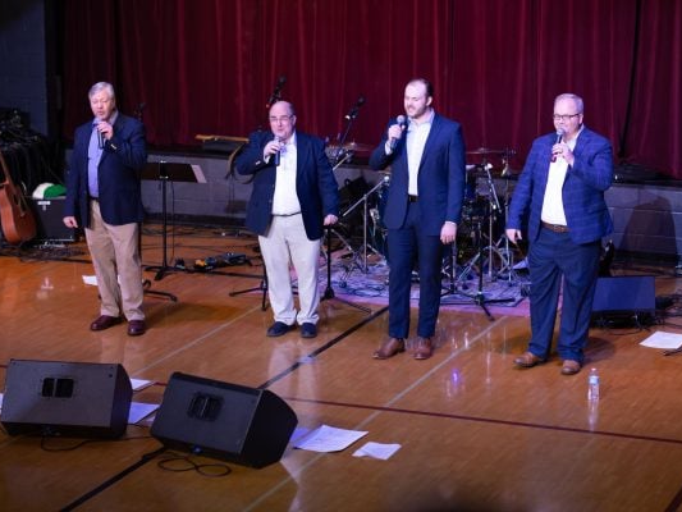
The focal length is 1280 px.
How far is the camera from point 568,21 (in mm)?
11302

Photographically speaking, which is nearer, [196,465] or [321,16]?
[196,465]

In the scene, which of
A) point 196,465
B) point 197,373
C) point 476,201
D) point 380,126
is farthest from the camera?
point 380,126

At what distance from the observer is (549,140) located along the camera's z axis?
783 centimetres

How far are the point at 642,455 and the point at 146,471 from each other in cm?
254

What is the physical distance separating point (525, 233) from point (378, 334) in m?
1.85

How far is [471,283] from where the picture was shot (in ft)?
34.0

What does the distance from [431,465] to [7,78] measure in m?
8.50

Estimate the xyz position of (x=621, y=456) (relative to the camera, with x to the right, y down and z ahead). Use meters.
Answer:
(1.44, 1.03, 6.55)

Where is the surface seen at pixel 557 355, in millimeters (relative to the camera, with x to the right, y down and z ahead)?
(1412, 647, 8334)

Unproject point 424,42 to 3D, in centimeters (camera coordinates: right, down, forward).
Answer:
(78, -200, 1201)

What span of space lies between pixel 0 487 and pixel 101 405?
2.33ft

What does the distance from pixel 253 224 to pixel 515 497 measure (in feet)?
10.3

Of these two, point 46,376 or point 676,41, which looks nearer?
point 46,376

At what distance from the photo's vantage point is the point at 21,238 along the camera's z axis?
1163 centimetres

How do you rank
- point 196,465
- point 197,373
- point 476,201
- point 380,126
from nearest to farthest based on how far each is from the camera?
1. point 196,465
2. point 197,373
3. point 476,201
4. point 380,126

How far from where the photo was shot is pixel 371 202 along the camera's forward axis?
36.0 ft

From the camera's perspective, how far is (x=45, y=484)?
20.5 feet

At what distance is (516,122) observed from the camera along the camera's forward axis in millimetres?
11701

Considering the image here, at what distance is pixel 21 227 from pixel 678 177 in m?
5.88

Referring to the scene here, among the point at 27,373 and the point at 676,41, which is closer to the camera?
the point at 27,373

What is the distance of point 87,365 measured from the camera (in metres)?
6.80

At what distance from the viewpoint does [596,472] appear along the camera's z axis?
20.8ft
